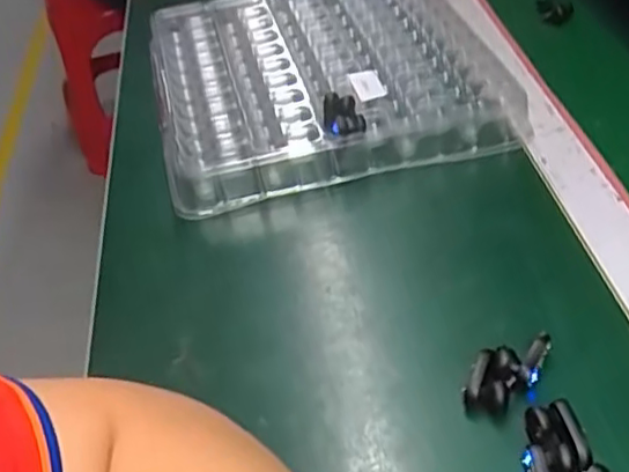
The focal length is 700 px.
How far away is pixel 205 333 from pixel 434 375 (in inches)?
5.28

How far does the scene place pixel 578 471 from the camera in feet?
1.02

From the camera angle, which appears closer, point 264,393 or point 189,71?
point 264,393

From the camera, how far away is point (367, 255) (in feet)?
1.45

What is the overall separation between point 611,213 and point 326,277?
186 millimetres

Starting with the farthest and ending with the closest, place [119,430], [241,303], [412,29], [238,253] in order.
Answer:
1. [412,29]
2. [238,253]
3. [241,303]
4. [119,430]

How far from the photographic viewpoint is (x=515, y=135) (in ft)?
1.64

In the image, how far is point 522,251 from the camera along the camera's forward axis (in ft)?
1.40

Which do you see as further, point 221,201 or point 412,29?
point 412,29

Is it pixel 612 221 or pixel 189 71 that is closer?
pixel 612 221

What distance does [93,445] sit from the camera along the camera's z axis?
25.9 centimetres

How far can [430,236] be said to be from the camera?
17.65 inches

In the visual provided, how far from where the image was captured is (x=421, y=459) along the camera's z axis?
1.102 feet

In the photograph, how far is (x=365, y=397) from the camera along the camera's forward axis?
36.4 centimetres

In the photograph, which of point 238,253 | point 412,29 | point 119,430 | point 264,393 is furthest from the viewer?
point 412,29

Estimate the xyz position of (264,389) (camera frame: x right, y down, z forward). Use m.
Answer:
(-0.026, 0.081, 0.374)

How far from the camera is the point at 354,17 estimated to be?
109.0cm

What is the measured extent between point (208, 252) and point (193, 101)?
1.914ft

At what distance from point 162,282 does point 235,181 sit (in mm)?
83

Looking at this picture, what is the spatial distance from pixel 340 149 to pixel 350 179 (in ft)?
0.07

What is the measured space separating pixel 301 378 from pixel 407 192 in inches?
6.59

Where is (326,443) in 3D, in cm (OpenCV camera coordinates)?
(0.6, 10.2, 34.7)

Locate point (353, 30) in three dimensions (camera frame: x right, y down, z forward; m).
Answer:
(0.060, -0.318, 1.090)
